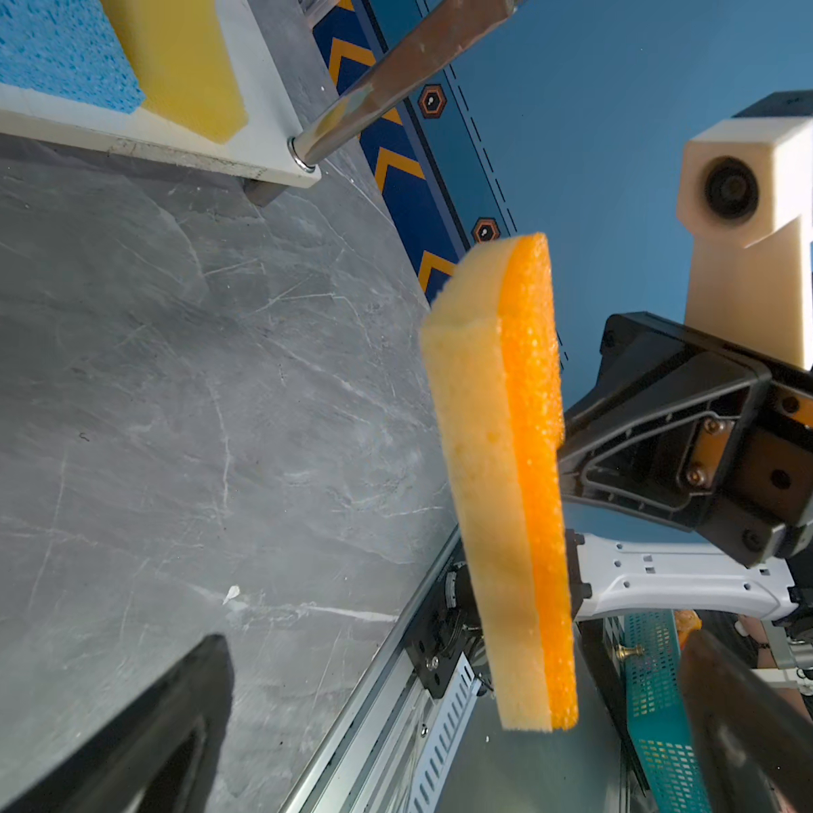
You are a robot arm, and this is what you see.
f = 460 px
Distance, please: fingertips to the yellow sponge located at x=169, y=32.

0.370 m

